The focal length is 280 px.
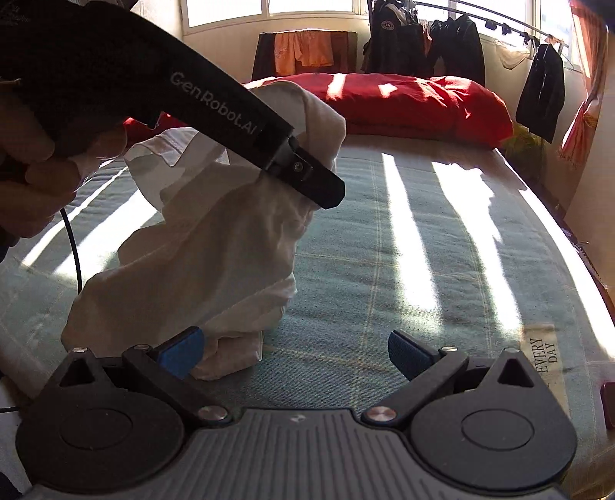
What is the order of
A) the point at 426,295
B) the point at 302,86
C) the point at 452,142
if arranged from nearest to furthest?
1. the point at 426,295
2. the point at 452,142
3. the point at 302,86

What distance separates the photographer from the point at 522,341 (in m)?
0.276

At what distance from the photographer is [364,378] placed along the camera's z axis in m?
0.270

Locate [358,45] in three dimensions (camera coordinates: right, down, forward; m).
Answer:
(0.432, -1.549, 1.561)

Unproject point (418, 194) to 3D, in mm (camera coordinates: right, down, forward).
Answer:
(242, -139, 524)

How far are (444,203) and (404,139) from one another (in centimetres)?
35.9

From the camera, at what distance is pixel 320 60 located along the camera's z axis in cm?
145.1

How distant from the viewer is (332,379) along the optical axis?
27.1cm

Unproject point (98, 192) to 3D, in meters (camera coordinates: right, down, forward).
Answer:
(-0.556, -0.199, 0.644)

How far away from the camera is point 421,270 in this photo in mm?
373

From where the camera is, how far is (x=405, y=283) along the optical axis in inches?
14.04

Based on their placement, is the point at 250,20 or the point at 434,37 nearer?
the point at 434,37

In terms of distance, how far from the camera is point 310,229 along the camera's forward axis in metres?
0.443

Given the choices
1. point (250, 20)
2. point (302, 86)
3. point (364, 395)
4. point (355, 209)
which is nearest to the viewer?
point (364, 395)

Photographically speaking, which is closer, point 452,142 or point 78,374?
point 78,374

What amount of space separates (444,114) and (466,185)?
0.961 ft

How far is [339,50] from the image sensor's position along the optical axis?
4.752 ft

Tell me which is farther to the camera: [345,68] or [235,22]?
[235,22]

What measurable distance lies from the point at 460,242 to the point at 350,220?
18.8cm

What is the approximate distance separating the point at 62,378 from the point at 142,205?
0.589 meters

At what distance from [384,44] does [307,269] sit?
4.727ft

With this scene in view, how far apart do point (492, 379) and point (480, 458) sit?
3.3cm

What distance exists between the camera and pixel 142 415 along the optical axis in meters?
0.051
